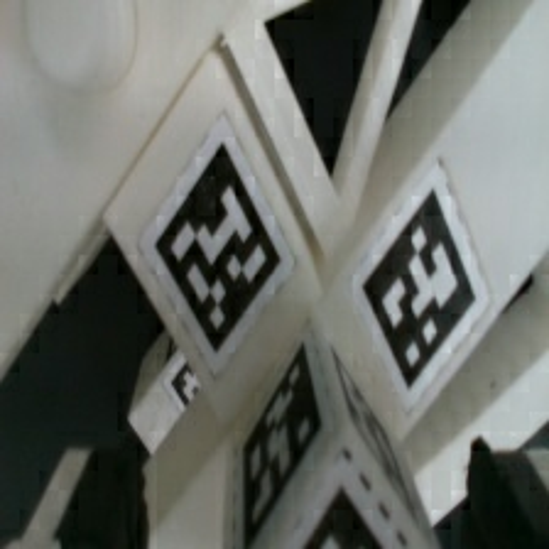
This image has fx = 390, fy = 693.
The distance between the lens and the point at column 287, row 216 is 3.1 inches.
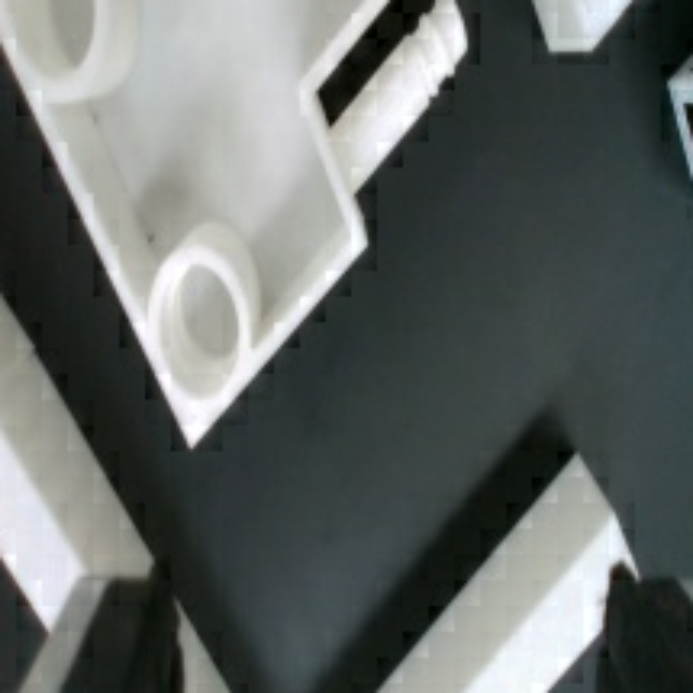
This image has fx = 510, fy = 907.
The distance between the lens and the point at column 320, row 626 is 8.5 inches.
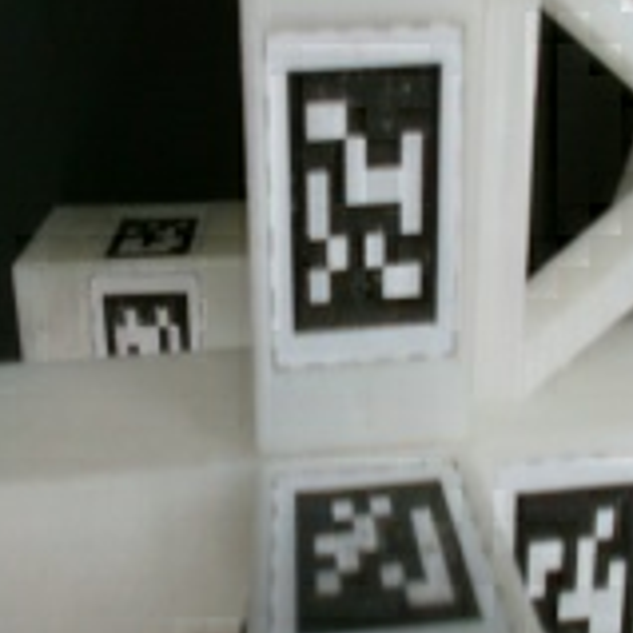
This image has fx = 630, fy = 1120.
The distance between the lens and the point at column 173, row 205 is 7.1 inches.
